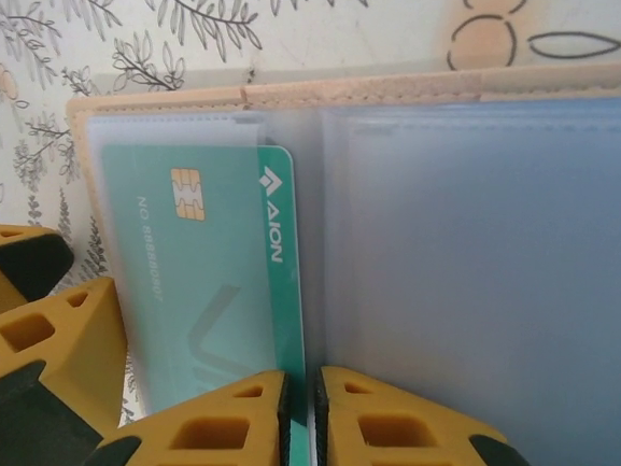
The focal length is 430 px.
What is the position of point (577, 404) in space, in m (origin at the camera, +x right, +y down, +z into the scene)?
(0.042, 0.027, 0.067)

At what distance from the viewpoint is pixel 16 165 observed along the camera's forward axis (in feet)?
0.504

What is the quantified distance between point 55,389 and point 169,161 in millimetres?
56

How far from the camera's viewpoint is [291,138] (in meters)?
0.079

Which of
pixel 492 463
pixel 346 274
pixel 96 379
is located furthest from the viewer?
pixel 96 379

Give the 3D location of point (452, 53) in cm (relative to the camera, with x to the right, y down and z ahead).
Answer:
(2.2, -2.7, 6.5)

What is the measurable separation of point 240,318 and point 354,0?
68 millimetres

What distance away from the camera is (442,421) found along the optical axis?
68 millimetres

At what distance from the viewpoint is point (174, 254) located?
0.100 m

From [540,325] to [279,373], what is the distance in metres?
0.049

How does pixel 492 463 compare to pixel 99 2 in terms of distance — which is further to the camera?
pixel 99 2

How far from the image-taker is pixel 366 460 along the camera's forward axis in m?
0.058

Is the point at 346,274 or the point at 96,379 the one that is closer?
the point at 346,274

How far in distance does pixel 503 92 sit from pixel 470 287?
0.102ft

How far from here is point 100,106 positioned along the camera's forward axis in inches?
4.58

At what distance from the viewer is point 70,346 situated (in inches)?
3.80

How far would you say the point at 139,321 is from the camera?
11.7 centimetres
